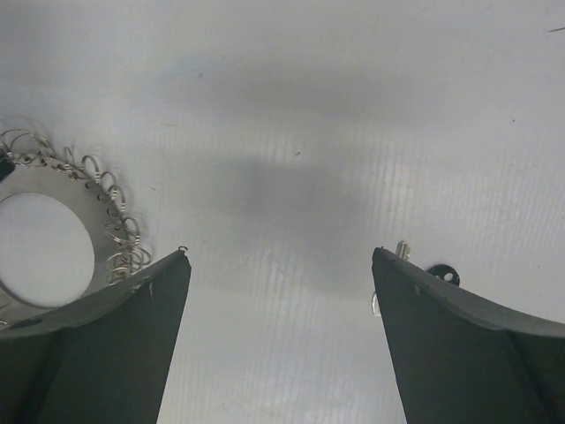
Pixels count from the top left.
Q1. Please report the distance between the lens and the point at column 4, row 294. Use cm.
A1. Estimated at 25.1 cm.

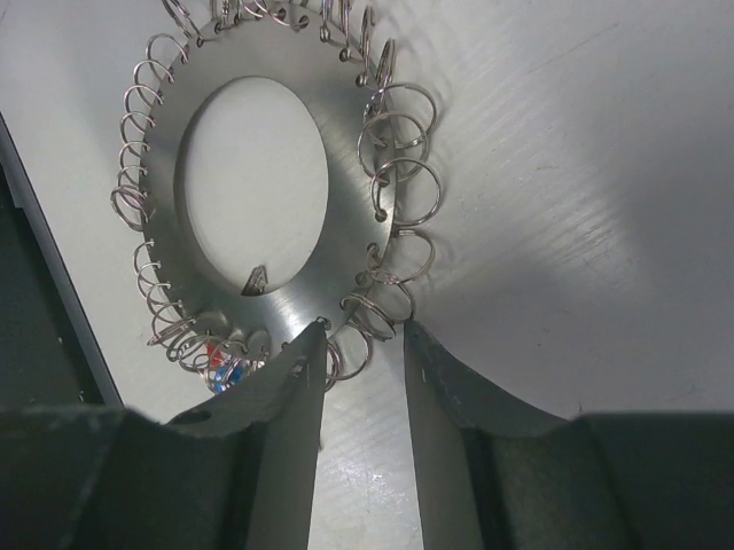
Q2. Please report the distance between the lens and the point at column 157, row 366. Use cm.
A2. Estimated at 23.1 cm.

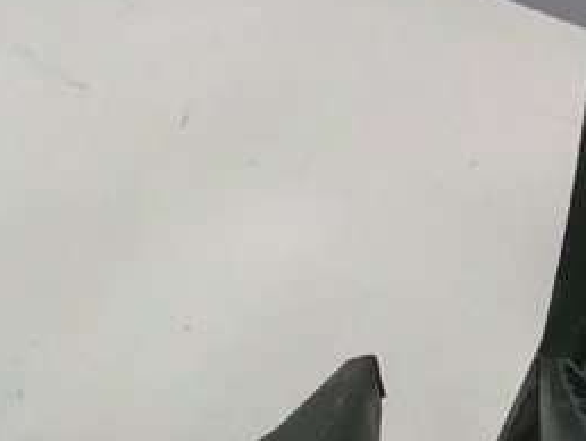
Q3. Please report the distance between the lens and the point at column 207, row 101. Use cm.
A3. Estimated at 56.9 cm.

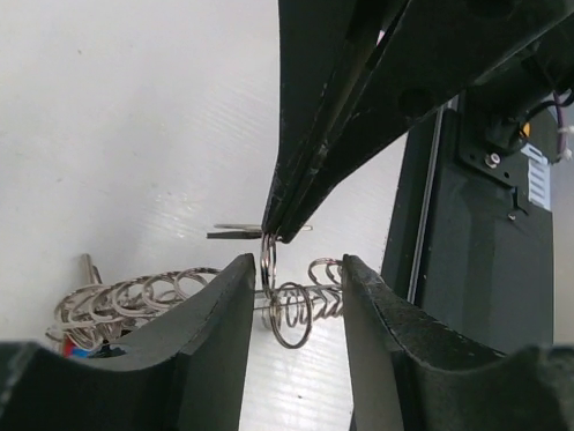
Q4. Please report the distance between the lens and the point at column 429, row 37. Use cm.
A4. Estimated at 8.4 cm.

